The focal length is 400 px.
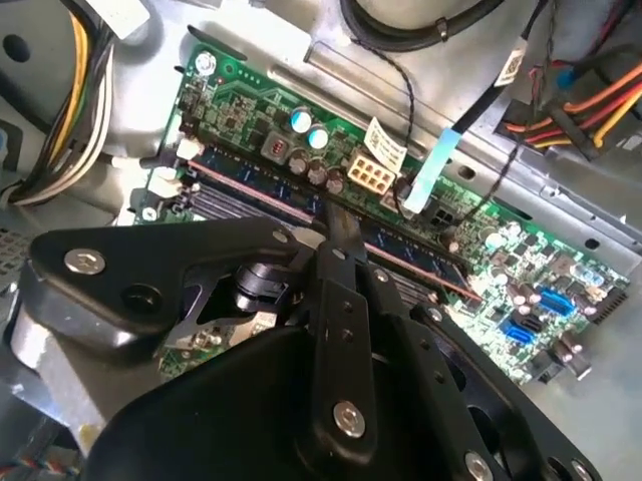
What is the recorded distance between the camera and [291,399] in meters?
0.071

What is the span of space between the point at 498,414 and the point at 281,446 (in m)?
0.056

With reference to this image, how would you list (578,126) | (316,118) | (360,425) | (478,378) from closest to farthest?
(360,425) → (478,378) → (578,126) → (316,118)

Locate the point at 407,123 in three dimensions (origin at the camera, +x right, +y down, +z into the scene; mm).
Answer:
(39, -51, 175)

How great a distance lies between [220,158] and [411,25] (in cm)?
9.7

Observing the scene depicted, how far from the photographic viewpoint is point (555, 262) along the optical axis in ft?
0.661

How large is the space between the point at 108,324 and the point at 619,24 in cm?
21.6

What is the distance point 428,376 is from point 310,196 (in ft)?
0.328

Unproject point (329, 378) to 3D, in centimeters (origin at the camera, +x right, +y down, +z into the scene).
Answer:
(0.2, 2.4, 6.8)

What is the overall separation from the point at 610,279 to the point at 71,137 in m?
0.269

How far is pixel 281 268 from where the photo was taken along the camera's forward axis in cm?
10.8

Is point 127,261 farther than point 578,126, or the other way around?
point 578,126

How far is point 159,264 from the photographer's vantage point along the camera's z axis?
0.260 feet

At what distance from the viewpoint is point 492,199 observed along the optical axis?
190 mm

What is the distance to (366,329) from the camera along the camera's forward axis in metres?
0.088

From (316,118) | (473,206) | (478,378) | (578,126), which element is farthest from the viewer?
(473,206)

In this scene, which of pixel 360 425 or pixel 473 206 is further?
pixel 473 206

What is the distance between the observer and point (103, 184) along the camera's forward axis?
0.186 metres

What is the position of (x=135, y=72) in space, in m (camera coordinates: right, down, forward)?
(-0.077, -0.070, 0.165)

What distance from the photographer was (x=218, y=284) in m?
0.106

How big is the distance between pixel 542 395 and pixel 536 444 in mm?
184

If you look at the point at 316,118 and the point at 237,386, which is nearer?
the point at 237,386

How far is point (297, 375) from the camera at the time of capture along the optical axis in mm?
77
